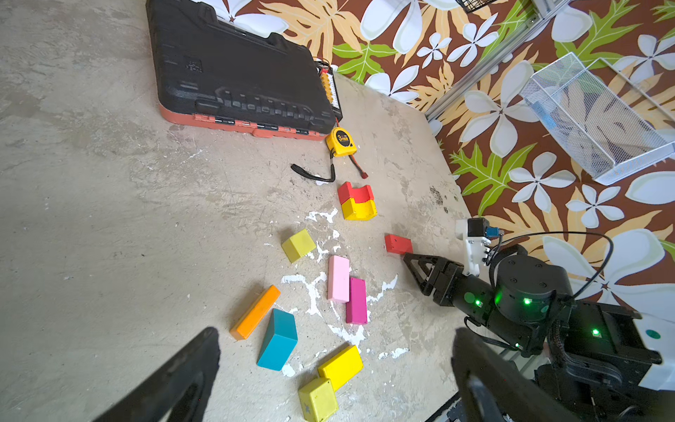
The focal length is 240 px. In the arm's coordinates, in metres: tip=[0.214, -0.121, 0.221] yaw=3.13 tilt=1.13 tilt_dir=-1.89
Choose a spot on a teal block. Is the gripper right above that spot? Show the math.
Teal block: at (280, 340)
Where the gripper would land: (219, 363)
Offset right in the picture ≈ 0.053 m
Offset up in the picture ≈ 0.020 m
Picture right, in the arm's axes = (cos(yaw), sin(yaw)) = (cos(3.13), sin(3.13)) = (-1.000, 0.012)
Picture up, in the arm's axes = (-sin(yaw), cos(yaw)) = (-0.012, -1.000)
Move = offset right × picture right + offset up × picture up = 0.053 × (-1.000, 0.012) + 0.020 × (-0.012, -1.000) = (-0.053, -0.019) m
New position = tip + move = (0.214, -0.121) + (-0.053, -0.019) = (0.161, -0.140) m
Distance to move = √((-0.053)² + (-0.019)²) = 0.056 m
Lined up (within 0.02 m)? 0.056 ≥ 0.02, so no
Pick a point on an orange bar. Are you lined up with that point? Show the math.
Orange bar: at (258, 309)
Where the gripper would land: (219, 363)
Offset right in the picture ≈ 0.022 m
Offset up in the picture ≈ 0.045 m
Picture right, in the arm's axes = (cos(yaw), sin(yaw)) = (cos(3.13), sin(3.13)) = (-1.000, 0.012)
Picture up, in the arm's axes = (-sin(yaw), cos(yaw)) = (-0.012, -1.000)
Move = offset right × picture right + offset up × picture up = 0.022 × (-1.000, 0.012) + 0.045 × (-0.012, -1.000) = (-0.023, -0.045) m
New position = tip + move = (0.214, -0.121) + (-0.023, -0.045) = (0.191, -0.166) m
Distance to move = √((-0.023)² + (-0.045)²) = 0.051 m
Lined up (within 0.02 m)? 0.051 ≥ 0.02, so no
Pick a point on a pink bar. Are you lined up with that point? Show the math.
Pink bar: at (338, 264)
Where the gripper would land: (219, 363)
Offset right in the picture ≈ 0.138 m
Offset up in the picture ≈ 0.121 m
Picture right, in the arm's axes = (cos(yaw), sin(yaw)) = (cos(3.13), sin(3.13)) = (-1.000, 0.012)
Picture up, in the arm's axes = (-sin(yaw), cos(yaw)) = (-0.012, -1.000)
Move = offset right × picture right + offset up × picture up = 0.138 × (-1.000, 0.012) + 0.121 × (-0.012, -1.000) = (-0.139, -0.119) m
New position = tip + move = (0.214, -0.121) + (-0.139, -0.119) = (0.075, -0.240) m
Distance to move = √((-0.139)² + (-0.119)²) = 0.183 m
Lined up (within 0.02 m)? 0.183 ≥ 0.02, so no
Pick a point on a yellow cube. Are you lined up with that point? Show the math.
Yellow cube: at (317, 394)
Where the gripper would land: (219, 363)
Offset right in the picture ≈ 0.101 m
Offset up in the picture ≈ -0.028 m
Picture right, in the arm's axes = (cos(yaw), sin(yaw)) = (cos(3.13), sin(3.13)) = (-1.000, 0.012)
Picture up, in the arm's axes = (-sin(yaw), cos(yaw)) = (-0.012, -1.000)
Move = offset right × picture right + offset up × picture up = 0.101 × (-1.000, 0.012) + (-0.028) × (-0.012, -1.000) = (-0.101, 0.029) m
New position = tip + move = (0.214, -0.121) + (-0.101, 0.029) = (0.113, -0.092) m
Distance to move = √((-0.101)² + 0.029²) = 0.105 m
Lined up (within 0.02 m)? 0.105 ≥ 0.02, so no
